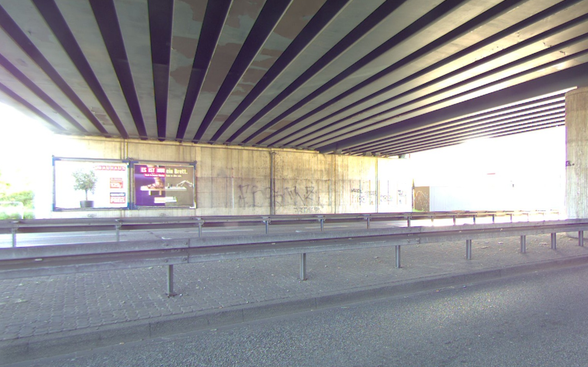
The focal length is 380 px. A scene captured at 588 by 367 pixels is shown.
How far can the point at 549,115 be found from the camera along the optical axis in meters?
18.6

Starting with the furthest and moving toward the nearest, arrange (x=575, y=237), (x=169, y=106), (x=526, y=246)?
(x=169, y=106)
(x=575, y=237)
(x=526, y=246)

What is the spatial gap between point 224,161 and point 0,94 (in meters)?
12.9

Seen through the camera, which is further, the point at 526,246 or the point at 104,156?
the point at 104,156

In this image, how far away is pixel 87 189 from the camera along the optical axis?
73.8ft

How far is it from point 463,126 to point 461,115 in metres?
2.64

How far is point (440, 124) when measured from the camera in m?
20.7

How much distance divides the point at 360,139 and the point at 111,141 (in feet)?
52.4

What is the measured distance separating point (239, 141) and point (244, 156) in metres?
3.92

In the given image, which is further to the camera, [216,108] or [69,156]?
[69,156]

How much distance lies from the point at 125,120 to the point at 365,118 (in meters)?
12.2

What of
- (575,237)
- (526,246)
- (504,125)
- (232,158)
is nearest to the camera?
(526,246)

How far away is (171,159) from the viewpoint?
78.7ft

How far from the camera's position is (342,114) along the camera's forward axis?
18253 mm

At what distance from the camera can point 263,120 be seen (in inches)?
782

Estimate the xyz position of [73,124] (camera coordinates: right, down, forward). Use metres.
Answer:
(-12.73, -3.30, 22.98)

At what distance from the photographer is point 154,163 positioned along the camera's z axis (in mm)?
24120

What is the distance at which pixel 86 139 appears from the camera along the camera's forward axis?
74.1 ft

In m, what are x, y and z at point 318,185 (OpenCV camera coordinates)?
(1.96, 0.16, 29.60)

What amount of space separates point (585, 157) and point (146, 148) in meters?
22.2

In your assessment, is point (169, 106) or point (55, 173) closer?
point (169, 106)

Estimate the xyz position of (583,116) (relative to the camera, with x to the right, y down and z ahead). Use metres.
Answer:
(9.28, -2.07, 11.72)

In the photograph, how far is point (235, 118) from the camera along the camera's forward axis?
19428 millimetres
